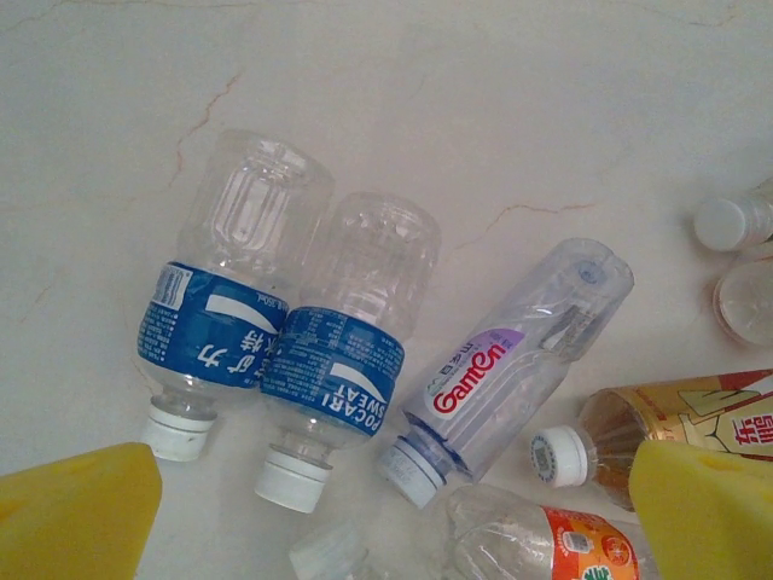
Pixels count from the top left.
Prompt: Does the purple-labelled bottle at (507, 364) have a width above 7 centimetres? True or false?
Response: False

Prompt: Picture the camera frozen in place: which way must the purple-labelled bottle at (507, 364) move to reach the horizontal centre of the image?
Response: Left

